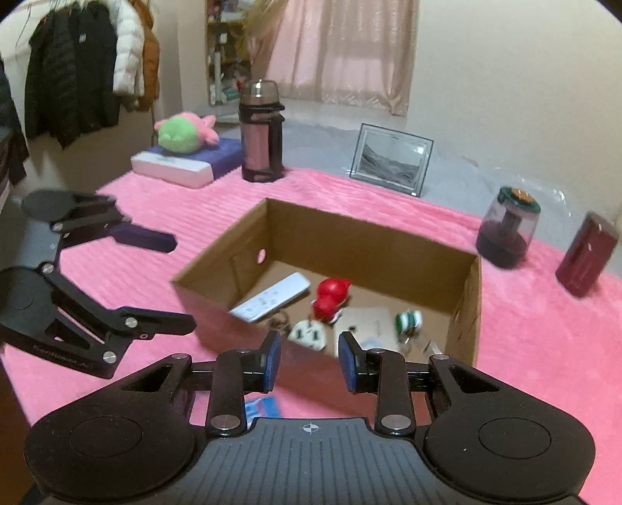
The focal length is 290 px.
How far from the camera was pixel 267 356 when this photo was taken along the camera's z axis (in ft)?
0.334

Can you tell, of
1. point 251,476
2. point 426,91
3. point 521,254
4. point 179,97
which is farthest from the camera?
point 179,97

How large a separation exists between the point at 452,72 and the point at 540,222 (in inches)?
28.45

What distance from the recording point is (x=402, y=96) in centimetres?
163.0

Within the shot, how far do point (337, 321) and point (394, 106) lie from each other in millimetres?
1816

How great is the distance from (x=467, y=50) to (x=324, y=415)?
1.352 meters

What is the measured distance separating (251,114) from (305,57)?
5.286 ft

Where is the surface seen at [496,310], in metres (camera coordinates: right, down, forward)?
(0.329, 0.074, 0.434)

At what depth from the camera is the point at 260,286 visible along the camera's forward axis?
0.484 m

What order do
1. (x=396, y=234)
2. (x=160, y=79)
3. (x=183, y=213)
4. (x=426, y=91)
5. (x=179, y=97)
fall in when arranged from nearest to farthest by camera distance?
(x=396, y=234)
(x=183, y=213)
(x=426, y=91)
(x=160, y=79)
(x=179, y=97)

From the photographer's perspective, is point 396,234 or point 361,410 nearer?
point 361,410

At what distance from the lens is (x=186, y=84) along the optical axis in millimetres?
1539

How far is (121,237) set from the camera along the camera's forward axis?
0.184m

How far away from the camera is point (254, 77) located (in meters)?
1.980

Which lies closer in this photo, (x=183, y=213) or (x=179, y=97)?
(x=183, y=213)

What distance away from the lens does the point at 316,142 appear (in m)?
1.092

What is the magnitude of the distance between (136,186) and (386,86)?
5.578ft

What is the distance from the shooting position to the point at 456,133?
3.510 ft

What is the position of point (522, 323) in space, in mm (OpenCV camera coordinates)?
(381, 97, 412)

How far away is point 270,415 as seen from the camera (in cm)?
29.1

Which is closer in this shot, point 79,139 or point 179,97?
point 79,139

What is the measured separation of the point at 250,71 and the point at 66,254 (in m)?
2.145

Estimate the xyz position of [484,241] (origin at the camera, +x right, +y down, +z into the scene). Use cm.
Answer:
(37.8, -5.9, 54.5)
